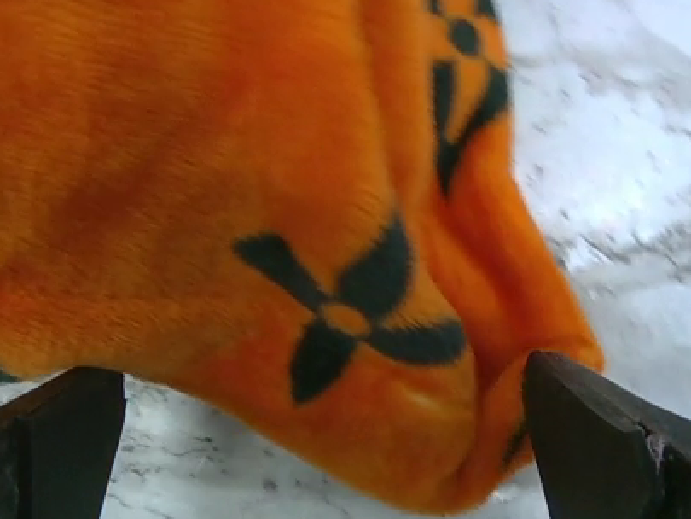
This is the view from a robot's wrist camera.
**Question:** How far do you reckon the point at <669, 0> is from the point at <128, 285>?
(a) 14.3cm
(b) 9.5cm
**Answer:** (a)

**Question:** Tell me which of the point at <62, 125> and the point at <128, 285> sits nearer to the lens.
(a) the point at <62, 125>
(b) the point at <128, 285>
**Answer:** (a)

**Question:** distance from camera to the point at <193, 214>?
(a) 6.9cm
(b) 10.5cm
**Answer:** (b)

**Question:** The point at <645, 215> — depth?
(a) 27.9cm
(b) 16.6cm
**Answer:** (b)

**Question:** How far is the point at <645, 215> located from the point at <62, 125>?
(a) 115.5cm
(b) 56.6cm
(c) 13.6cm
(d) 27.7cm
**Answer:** (c)

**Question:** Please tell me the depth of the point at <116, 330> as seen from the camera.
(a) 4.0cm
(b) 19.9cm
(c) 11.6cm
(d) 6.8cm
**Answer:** (c)

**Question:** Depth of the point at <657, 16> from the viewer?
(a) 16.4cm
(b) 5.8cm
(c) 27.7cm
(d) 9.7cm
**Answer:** (a)

